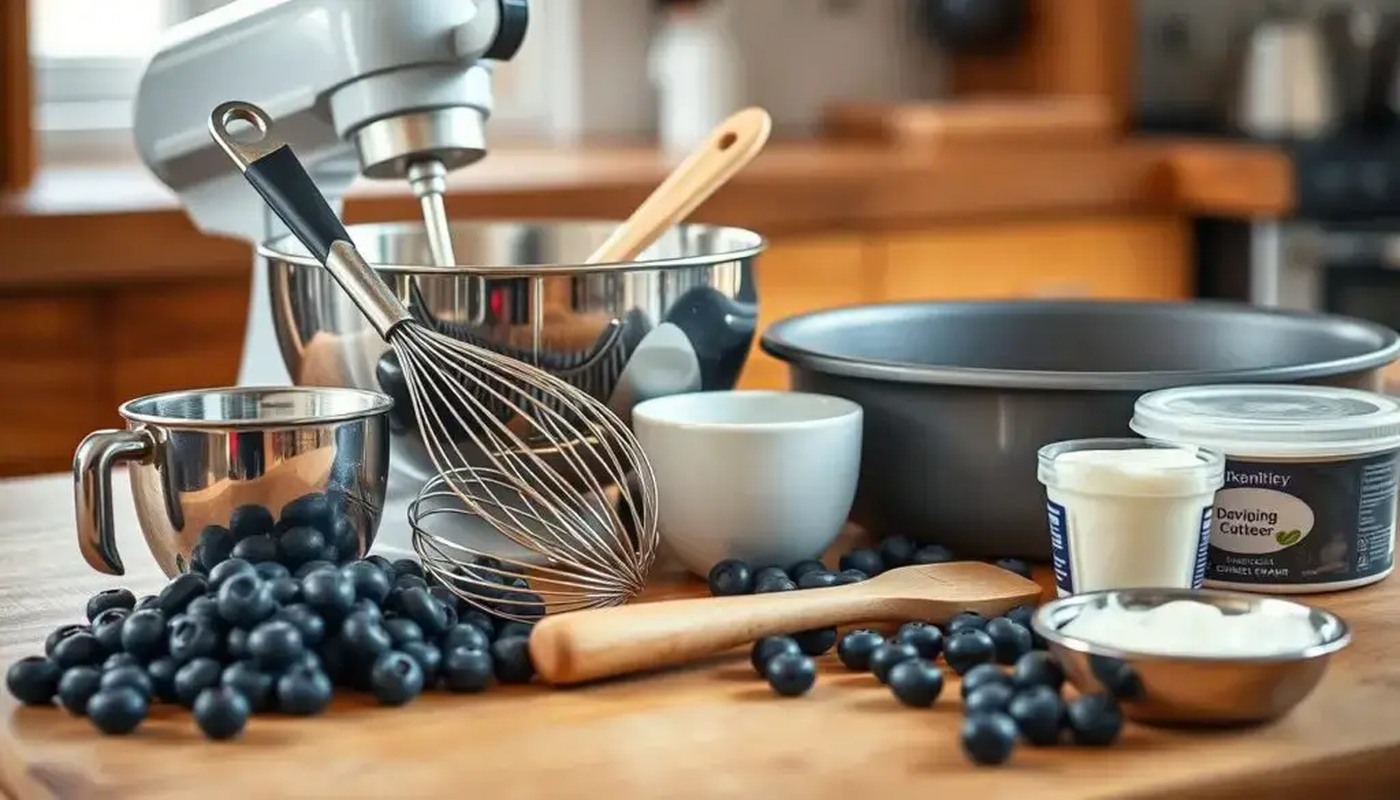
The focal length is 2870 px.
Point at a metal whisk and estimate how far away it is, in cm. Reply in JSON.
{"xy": [470, 439], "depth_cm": 124.4}
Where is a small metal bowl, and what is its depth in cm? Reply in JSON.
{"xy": [1191, 673], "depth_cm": 100.6}
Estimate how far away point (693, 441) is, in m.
1.209
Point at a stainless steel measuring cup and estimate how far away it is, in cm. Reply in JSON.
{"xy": [235, 468], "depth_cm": 113.4}
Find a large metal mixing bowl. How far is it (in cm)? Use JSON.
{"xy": [531, 309], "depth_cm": 123.7}
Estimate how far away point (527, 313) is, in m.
1.237
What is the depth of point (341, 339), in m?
1.270
